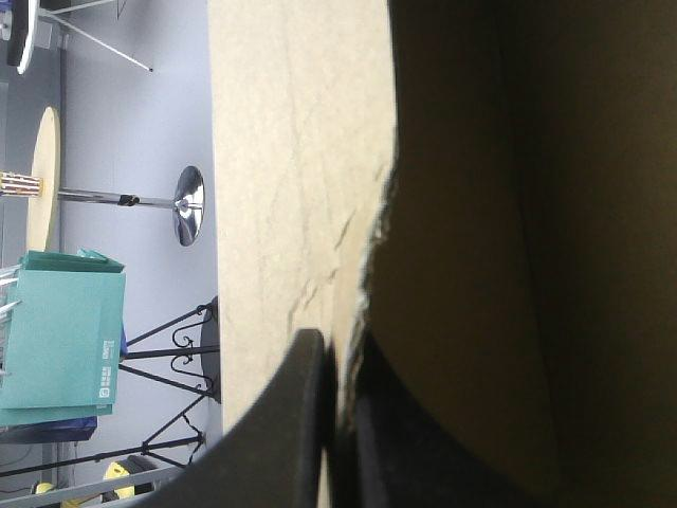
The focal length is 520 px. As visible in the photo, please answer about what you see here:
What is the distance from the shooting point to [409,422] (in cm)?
7.8

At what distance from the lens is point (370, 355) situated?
0.100 meters

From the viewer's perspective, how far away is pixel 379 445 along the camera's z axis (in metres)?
0.072

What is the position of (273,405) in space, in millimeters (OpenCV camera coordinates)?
(-10, 28, 83)

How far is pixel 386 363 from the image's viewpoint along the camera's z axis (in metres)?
0.097

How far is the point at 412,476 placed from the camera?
6.4cm

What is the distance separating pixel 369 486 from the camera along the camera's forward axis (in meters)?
0.063

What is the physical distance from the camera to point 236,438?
7.4cm

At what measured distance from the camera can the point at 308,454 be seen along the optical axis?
7.1cm

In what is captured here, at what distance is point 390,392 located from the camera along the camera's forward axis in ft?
0.287

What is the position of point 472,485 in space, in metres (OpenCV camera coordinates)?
(0.016, 0.030, 0.062)

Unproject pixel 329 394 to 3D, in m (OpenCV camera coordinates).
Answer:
(-0.001, 0.032, 0.100)
